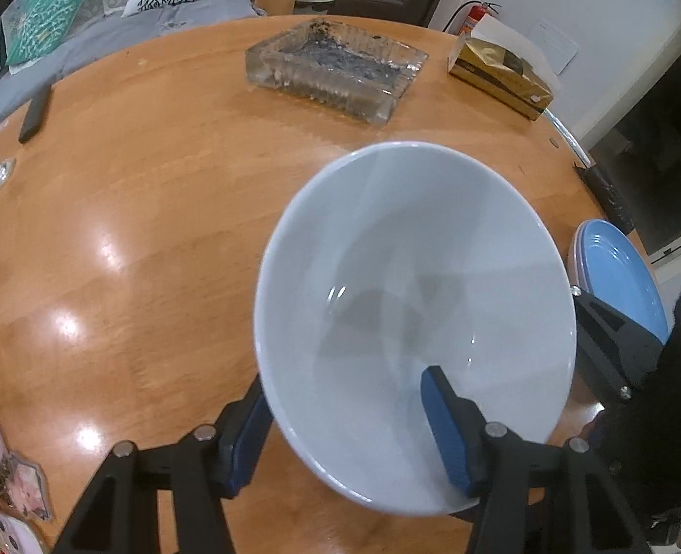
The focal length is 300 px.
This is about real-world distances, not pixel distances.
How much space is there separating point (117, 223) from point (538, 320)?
10.09 inches

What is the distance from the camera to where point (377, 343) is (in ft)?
0.429

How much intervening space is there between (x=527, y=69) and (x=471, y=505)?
506 mm

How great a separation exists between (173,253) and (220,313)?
0.053 m

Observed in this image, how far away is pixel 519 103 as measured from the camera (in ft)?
1.104

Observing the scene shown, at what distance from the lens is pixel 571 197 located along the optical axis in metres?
0.297

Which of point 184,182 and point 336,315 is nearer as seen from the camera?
point 336,315

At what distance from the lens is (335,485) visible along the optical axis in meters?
0.062

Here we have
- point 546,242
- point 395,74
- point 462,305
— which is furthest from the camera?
point 395,74

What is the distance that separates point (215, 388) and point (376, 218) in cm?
11.9

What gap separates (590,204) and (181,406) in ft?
1.677

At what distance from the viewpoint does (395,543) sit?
12.2 centimetres

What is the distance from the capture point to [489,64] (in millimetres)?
302

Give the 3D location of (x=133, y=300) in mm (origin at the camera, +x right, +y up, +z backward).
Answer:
(-127, -12, -151)

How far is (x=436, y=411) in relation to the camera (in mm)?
92

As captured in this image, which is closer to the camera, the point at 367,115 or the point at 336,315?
the point at 336,315

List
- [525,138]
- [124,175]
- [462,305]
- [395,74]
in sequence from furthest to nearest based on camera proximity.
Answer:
[525,138], [395,74], [124,175], [462,305]

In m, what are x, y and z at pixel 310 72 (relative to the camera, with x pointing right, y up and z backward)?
(-0.027, 0.176, -0.213)

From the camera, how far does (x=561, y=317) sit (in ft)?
0.322

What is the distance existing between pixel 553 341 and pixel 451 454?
0.223 feet

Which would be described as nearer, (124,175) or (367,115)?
(124,175)

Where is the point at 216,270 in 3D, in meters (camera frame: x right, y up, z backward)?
(-0.074, 0.005, -0.169)

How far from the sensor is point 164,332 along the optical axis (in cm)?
14.8
